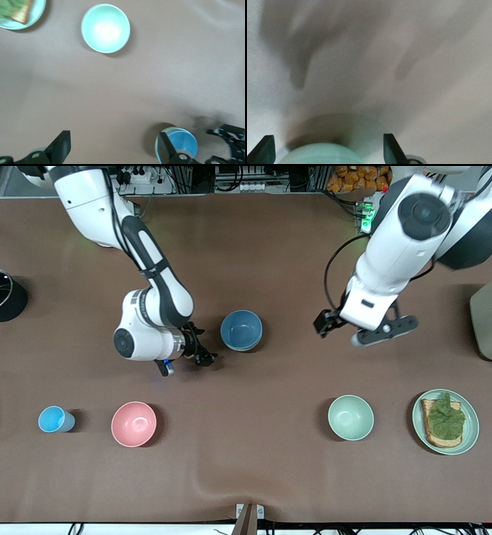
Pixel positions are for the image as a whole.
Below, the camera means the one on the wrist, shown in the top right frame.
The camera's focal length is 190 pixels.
**Question:** tcp to the green bowl seen at (319,159) along the approach axis, how far
I need it in cm. No need to be exact.
**Answer:** Roughly 2 centimeters.

**Question:** Please say if the green bowl seen at (319,159) is on the left or right of the tool.
**Answer:** Left, that's it.

**Question:** Does pointing the jaws straight at the green bowl seen at (319,159) require an upward or a downward shift in the gripper camera image?
**Answer:** In the picture, down.

